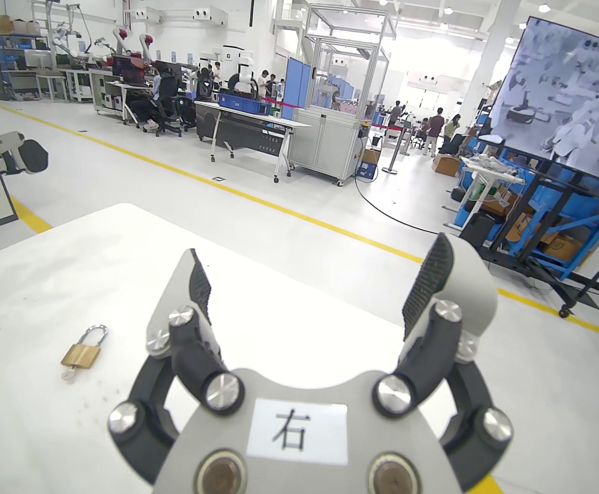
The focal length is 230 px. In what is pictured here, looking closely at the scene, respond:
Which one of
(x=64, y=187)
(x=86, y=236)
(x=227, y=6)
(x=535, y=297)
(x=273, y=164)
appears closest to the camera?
(x=86, y=236)

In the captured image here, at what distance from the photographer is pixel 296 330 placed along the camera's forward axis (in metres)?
0.47

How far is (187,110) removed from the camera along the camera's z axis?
414.5 cm

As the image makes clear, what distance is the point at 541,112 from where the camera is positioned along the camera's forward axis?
1.30 m

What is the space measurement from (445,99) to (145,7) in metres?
7.98

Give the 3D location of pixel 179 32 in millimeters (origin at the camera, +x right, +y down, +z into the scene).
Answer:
(-3093, -5509, 5230)

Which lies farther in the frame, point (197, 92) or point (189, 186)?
point (197, 92)

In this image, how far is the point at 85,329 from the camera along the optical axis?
0.39 metres

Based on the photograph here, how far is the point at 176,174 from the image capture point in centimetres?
266.4

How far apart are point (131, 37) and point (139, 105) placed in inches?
154.24

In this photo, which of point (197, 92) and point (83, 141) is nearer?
point (83, 141)

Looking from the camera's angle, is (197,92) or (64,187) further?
(197,92)

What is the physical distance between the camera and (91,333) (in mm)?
386

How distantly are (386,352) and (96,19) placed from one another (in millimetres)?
8611

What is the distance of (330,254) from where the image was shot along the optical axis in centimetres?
189.0

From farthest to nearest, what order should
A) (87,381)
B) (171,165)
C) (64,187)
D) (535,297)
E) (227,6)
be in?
(227,6)
(171,165)
(64,187)
(535,297)
(87,381)

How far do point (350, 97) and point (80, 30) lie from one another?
6.60m

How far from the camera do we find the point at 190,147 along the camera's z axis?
3589 mm

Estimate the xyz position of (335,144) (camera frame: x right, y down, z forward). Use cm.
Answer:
(50.7, -140.1, 304.1)

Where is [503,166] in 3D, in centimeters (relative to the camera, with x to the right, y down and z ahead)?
(213.3, -83.1, 221.9)

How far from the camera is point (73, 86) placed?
441.6 centimetres

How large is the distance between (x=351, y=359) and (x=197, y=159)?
3482mm

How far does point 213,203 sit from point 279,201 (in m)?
0.70
